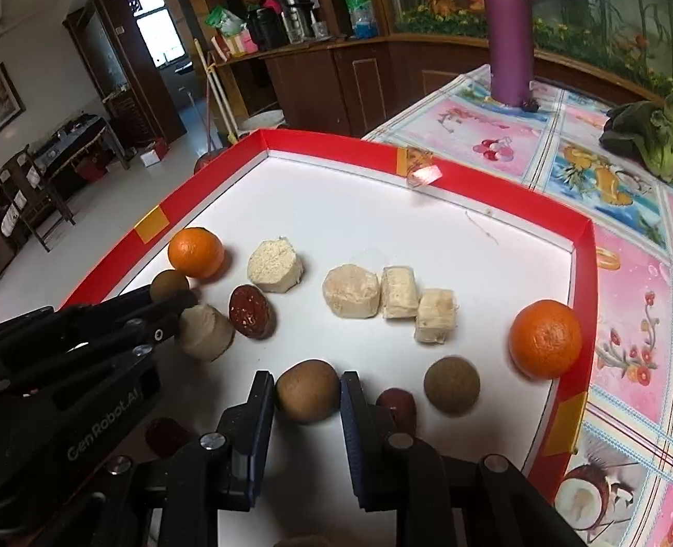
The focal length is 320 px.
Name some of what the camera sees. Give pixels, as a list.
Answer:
- counter [630,269]
- purple flask [509,25]
- red-walled tray [584,279]

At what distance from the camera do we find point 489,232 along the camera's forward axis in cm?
17.3

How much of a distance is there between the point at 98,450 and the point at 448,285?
0.157 metres

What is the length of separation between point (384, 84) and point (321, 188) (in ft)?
4.092

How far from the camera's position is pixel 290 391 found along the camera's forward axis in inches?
4.21

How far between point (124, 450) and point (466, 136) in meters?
0.354

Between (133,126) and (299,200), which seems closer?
(299,200)

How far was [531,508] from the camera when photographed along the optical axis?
0.148 ft

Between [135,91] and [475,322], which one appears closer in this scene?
[475,322]

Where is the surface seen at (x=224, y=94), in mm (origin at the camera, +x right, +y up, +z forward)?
(-643, 1094, 1617)

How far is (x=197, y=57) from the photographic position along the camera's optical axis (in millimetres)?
1458

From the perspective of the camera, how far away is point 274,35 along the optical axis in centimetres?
118.5

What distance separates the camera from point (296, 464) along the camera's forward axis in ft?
0.345

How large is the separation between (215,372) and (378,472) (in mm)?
96

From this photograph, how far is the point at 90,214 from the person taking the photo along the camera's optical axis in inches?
85.93

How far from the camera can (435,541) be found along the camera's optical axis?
0.041 meters

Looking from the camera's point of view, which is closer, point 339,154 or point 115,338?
point 115,338

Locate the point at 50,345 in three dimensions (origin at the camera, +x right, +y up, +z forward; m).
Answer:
(-0.126, -0.029, 0.096)
